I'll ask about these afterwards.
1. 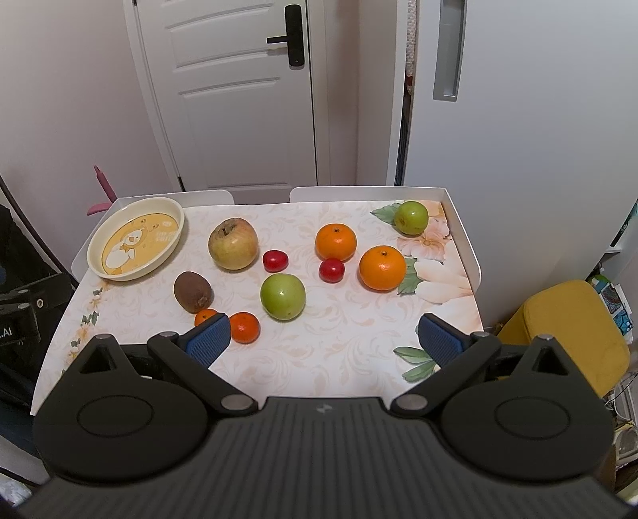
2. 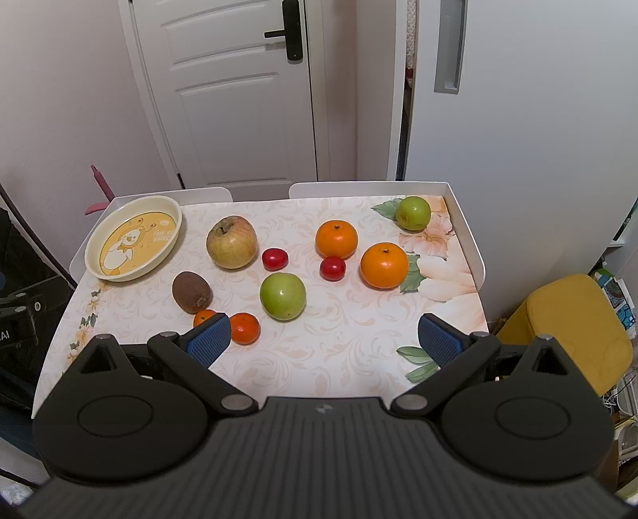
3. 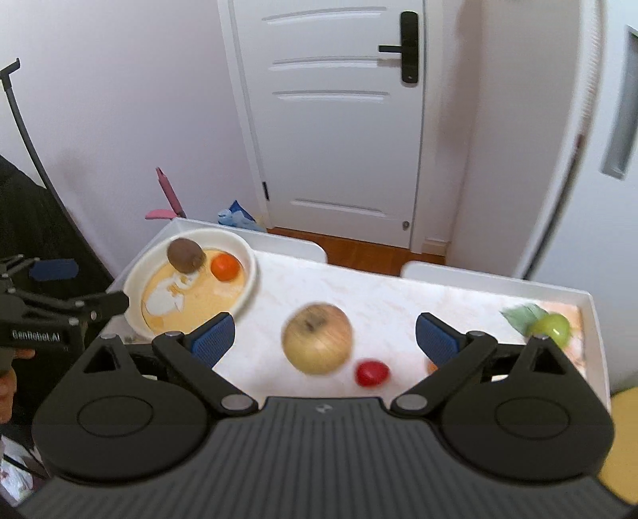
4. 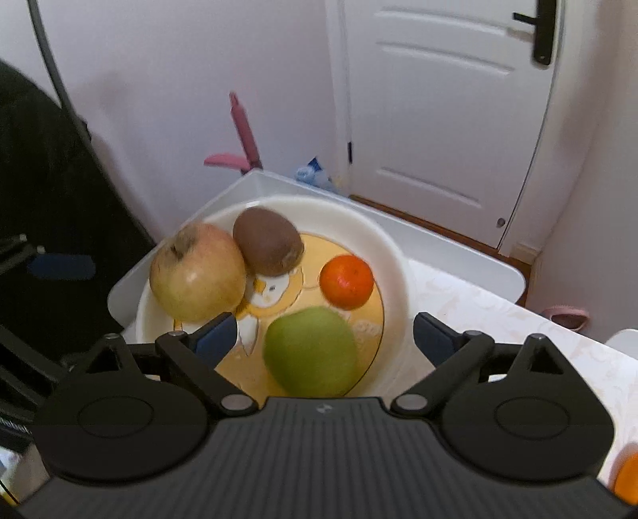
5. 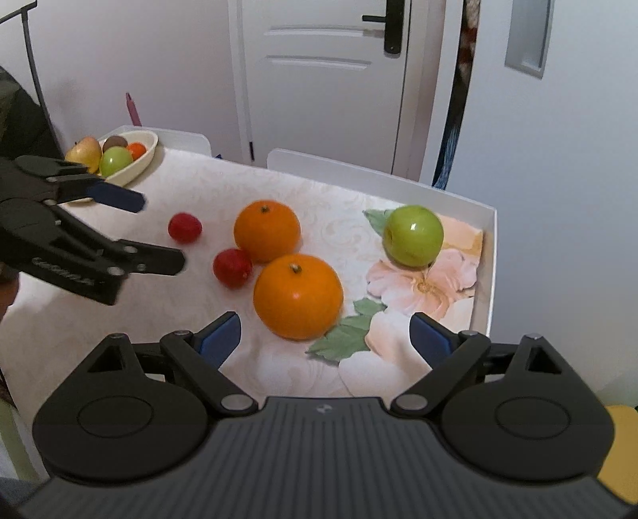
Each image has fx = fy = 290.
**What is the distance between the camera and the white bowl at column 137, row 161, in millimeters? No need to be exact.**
352

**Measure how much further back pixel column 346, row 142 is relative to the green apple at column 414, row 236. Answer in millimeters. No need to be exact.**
1029

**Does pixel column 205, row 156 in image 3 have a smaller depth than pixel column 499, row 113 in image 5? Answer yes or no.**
No.

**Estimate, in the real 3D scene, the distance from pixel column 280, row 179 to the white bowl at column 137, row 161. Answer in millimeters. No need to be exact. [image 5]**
213

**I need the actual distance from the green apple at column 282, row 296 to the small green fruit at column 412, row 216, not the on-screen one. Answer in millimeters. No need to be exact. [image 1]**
229

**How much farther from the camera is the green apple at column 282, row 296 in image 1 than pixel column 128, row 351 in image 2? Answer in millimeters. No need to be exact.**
261

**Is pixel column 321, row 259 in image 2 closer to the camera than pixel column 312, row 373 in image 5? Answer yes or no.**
No.

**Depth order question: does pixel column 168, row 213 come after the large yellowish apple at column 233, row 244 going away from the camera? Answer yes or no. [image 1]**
Yes.

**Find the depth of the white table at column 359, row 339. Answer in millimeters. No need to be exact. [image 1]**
339

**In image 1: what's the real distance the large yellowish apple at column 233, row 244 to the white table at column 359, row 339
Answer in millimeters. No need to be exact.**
203

